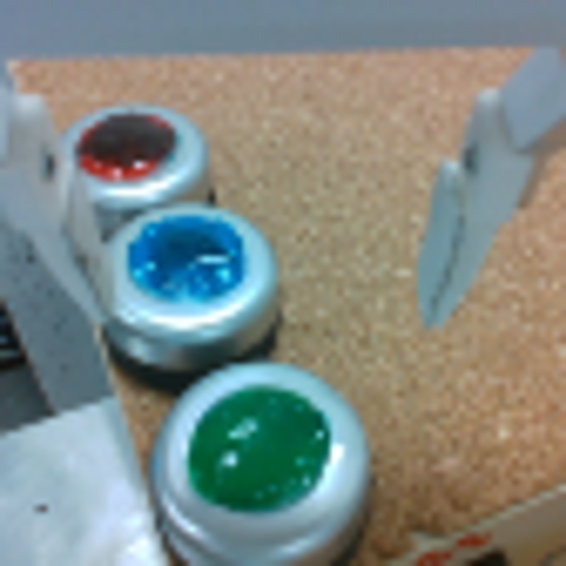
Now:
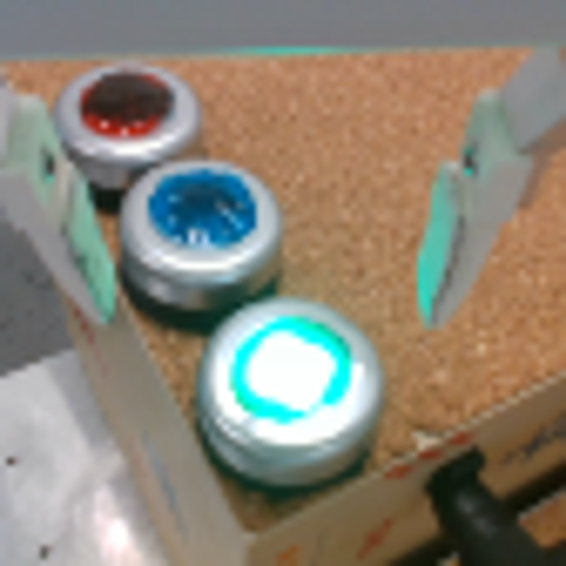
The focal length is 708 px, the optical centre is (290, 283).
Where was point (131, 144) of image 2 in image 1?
[124, 186]
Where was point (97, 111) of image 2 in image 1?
[93, 152]
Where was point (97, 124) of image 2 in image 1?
[91, 165]
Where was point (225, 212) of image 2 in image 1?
[213, 262]
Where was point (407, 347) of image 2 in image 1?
[415, 426]
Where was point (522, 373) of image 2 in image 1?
[550, 467]
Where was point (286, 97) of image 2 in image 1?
[310, 145]
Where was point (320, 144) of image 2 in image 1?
[340, 195]
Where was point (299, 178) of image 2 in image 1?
[314, 230]
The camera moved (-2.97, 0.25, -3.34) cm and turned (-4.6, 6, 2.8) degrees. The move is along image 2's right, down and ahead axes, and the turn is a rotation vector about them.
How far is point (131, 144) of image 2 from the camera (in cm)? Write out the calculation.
In image 1: (124, 186)
Lens distortion: small
With the camera's turn undone = (124, 186) rotated by (4.6, -6, -2.8) degrees = (34, 134)
Shift in x = 34 - 131 = -97 px
Pixels from centre = 34 - 290 = -256 px
Depth = (focal length × move right - pixels from centre × move ahead) / shift = (708 × (-2.97) - (-256) × (-3.34)) / (-97) = (-2102.76 - 855.04) / (-97) = -2957.8 / (-97) = 30.5 cm
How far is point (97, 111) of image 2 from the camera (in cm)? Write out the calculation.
In image 1: (93, 152)
Lens distortion: small
With the camera's turn undone = (93, 152) rotated by (4.6, -6, -2.8) degrees = (-2, 98)
Shift in x = -2 - 97 = -99 px
Pixels from centre = -2 - 290 = -292 px
Depth = (focal length × move right - pixels from centre × move ahead) / shift = (708 × (-2.97) - (-292) × (-3.34)) / (-99) = (-2102.76 - 975.28) / (-99) = -3078.04 / (-99) = 31.1 cm
